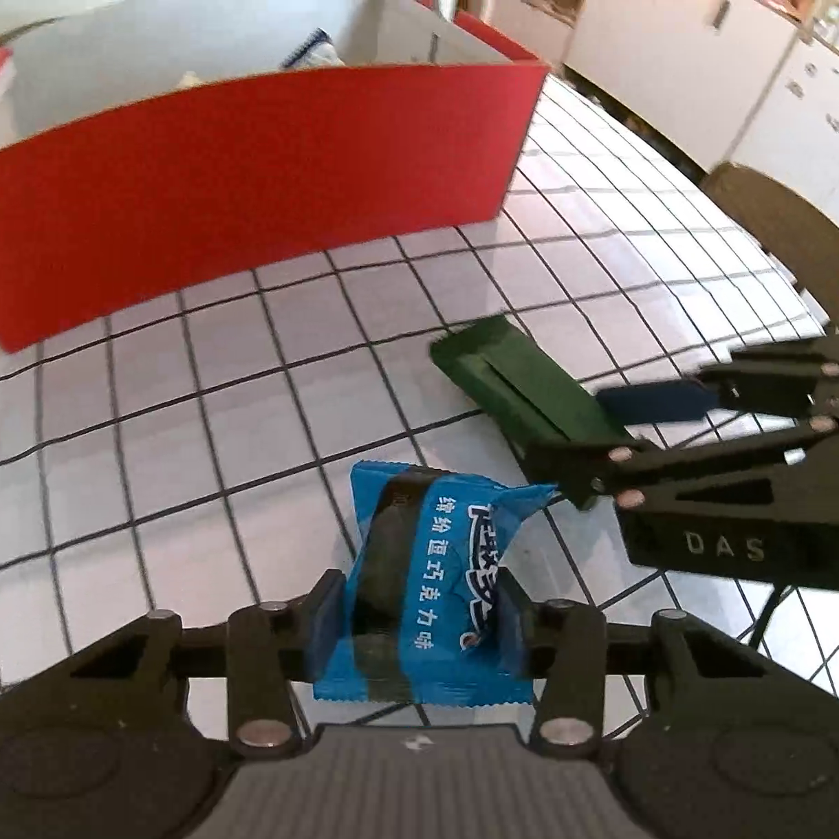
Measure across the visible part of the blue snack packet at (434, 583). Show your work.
True span: about 6.5 cm
Opposite edges: (421, 702), (447, 473)
Span in the image = sqrt((447 - 421)^2 + (702 - 473)^2) = 230 px
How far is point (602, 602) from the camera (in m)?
0.187
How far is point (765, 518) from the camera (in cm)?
8.9
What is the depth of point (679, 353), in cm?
25.6
